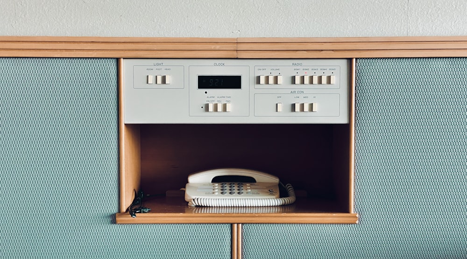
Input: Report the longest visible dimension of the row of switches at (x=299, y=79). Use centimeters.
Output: Around 15.9 cm, longest side.
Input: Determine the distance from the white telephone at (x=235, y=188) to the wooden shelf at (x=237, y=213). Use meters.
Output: About 0.119 m.
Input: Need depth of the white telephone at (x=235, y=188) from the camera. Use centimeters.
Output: About 112.7 cm from the camera.
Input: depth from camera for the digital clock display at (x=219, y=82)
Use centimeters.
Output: It's about 102.3 cm away.
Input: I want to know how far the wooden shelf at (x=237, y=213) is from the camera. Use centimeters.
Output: Approximately 101.3 cm.
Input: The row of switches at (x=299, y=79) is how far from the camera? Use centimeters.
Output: Its depth is about 101.5 cm.
